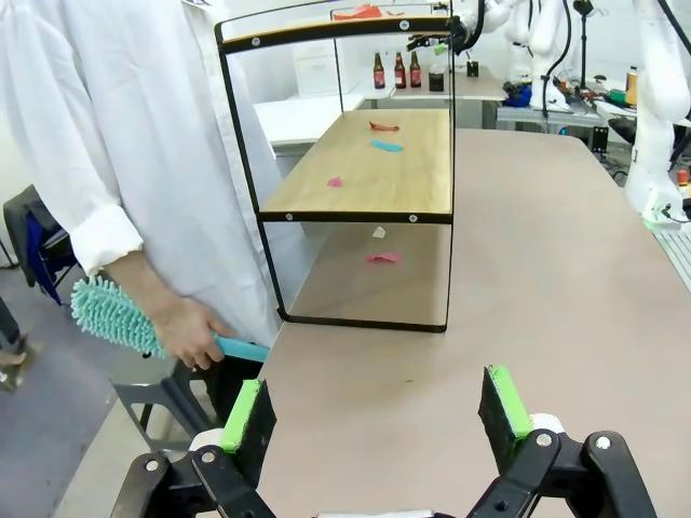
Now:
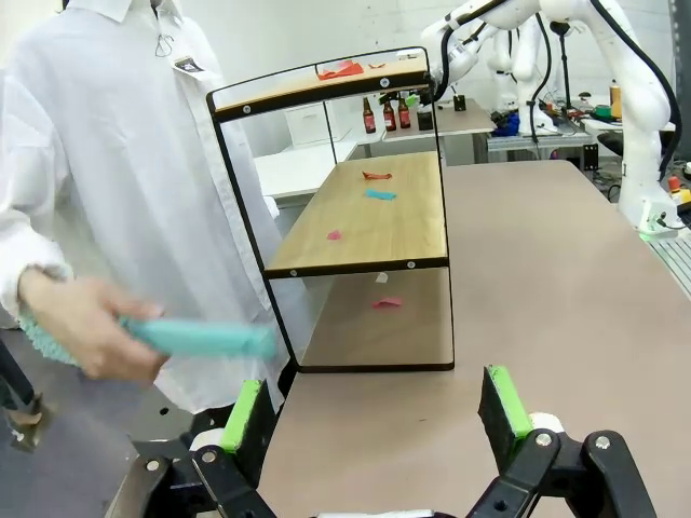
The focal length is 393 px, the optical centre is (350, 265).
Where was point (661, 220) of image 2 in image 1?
[665, 211]
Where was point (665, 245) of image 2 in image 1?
[667, 236]
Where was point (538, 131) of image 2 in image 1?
[549, 106]
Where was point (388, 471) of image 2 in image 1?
[370, 431]
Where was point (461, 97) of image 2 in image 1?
[475, 63]
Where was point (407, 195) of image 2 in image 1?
[414, 149]
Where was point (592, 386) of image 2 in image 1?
[584, 367]
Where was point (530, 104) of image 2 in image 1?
[544, 78]
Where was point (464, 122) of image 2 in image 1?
[476, 88]
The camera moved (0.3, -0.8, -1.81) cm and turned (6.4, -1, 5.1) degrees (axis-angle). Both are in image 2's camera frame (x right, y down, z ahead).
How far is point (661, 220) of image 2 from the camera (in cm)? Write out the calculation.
Same point in image 1: (665, 211)
Lens distortion: too large to triangulate
Depth ≈ 81.1 cm
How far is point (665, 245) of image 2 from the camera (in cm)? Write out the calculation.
Same point in image 1: (667, 236)
Lens distortion: too large to triangulate
Depth ≈ 79.4 cm
